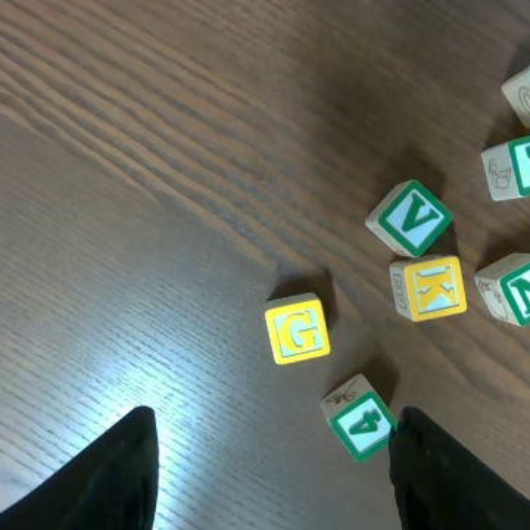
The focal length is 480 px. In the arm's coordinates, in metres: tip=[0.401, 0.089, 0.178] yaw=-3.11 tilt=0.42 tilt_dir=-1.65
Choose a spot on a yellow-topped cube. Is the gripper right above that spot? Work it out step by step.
Yellow-topped cube: pixel (295, 321)
Spot straight below the gripper: (253, 312)
Offset right in the picture ≈ 0.021 m
Offset up in the picture ≈ -0.001 m
Picture right, in the arm's axes = (cos(yaw), sin(yaw)) = (cos(-3.11), sin(-3.11)) = (-1.000, -0.032)
Picture up, in the arm's axes = (-sin(yaw), cos(yaw)) = (0.032, -1.000)
Move = offset right × picture right + offset up × picture up = 0.021 × (-1.000, -0.032) + (-0.001) × (0.032, -1.000) = (-0.021, 0.000) m
New position = tip + move = (0.401, 0.089) + (-0.021, 0.000) = (0.380, 0.089) m
Length of the move = √((-0.021)² + 0.000²) = 0.021 m
Lined up (within 0.02 m)? 0.021 ≥ 0.02, so no
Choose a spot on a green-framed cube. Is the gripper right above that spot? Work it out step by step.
Green-framed cube: pixel (410, 218)
Spot straight below the gripper: (253, 312)
Offset right in the picture ≈ 0.081 m
Offset up in the picture ≈ 0.053 m
Picture right, in the arm's axes = (cos(yaw), sin(yaw)) = (cos(-3.11), sin(-3.11)) = (-1.000, -0.032)
Picture up, in the arm's axes = (-sin(yaw), cos(yaw)) = (0.032, -1.000)
Move = offset right × picture right + offset up × picture up = 0.081 × (-1.000, -0.032) + 0.053 × (0.032, -1.000) = (-0.079, -0.056) m
New position = tip + move = (0.401, 0.089) + (-0.079, -0.056) = (0.322, 0.033) m
Length of the move = √((-0.079)² + (-0.056)²) = 0.097 m
Lined up (within 0.02 m)? 0.097 ≥ 0.02, so no
